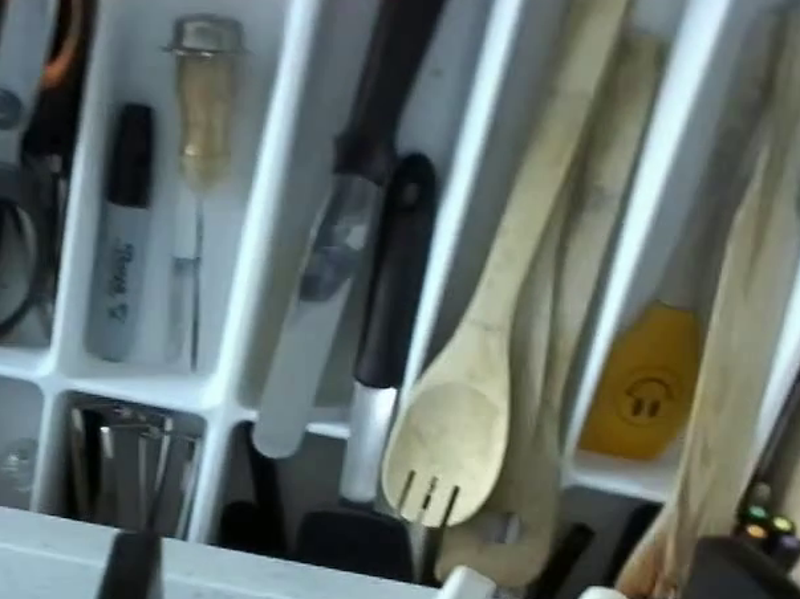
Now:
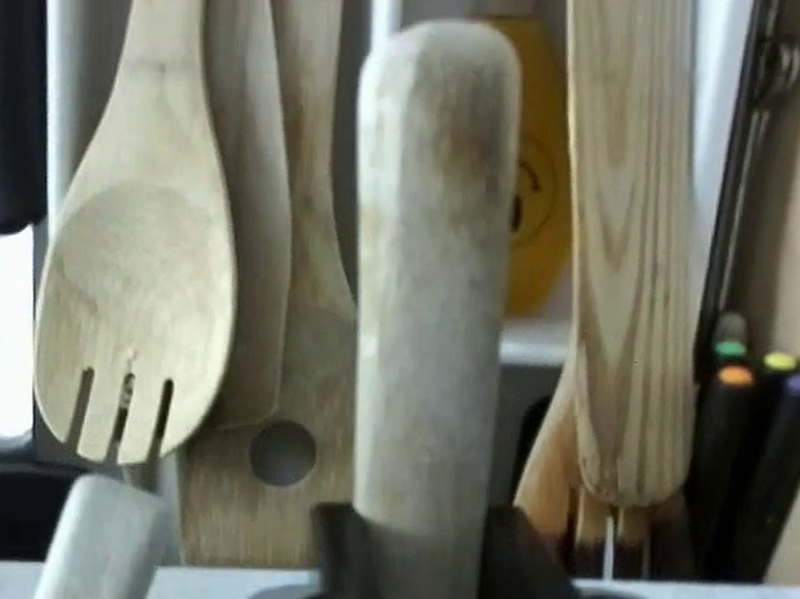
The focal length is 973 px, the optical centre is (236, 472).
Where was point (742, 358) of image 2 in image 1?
[762, 519]
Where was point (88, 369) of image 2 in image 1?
[412, 470]
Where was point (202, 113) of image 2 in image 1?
[503, 354]
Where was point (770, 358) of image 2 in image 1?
[777, 521]
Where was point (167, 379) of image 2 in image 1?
[456, 486]
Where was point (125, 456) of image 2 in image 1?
[427, 522]
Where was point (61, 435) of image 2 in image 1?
[394, 503]
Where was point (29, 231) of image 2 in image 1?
[393, 389]
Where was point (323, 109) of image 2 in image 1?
[566, 357]
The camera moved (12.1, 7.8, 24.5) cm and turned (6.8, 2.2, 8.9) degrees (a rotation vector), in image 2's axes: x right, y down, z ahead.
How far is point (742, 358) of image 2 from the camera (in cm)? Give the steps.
Match in image 1: (762, 519)
Lens distortion: small
Corrected for the turn = (762, 519) rotated by (-6.8, -2.2, -8.9) degrees = (728, 555)
Parallax in y = 555 - 358 = 197 px
Pixels from centre = 555 - 472 = 83 px
Depth = (focal length · move down - pixels from centre · move ahead) / parallax = (973 · 7.8 - 83 · 24.5) / 197 = (7589.4 - 2033.5) / 197 = 5555.9 / 197 = 28.2 cm
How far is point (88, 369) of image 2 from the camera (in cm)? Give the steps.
Match in image 1: (412, 470)
Lens distortion: small
Corrected for the turn = (412, 470) rotated by (-6.8, -2.2, -8.9) degrees = (381, 561)
Parallax in x = 381 - 88 = 293 px
Pixels from centre = 381 - 236 = 145 px
Depth = (focal length · move right - pixels from centre · move ahead) / parallax = (973 · 12.1 - 145 · 24.5) / 293 = (11773.3 - 3552.5) / 293 = 8220.8 / 293 = 28.1 cm
